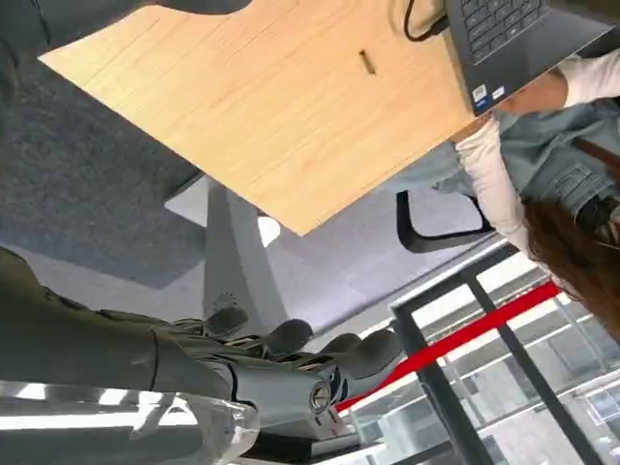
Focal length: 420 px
the point at x=261, y=84 range from camera: 417 mm
the point at x=167, y=201 range from camera: 1397 mm
the point at x=594, y=56 range from camera: 669 mm
the point at x=594, y=76 range from camera: 652 mm
the point at x=64, y=155 range from camera: 1132 mm
the point at x=20, y=111 range from camera: 989 mm
d(the point at x=594, y=56, the point at x=167, y=201): 1191 mm
lens-to-point at x=601, y=136 distance: 832 mm
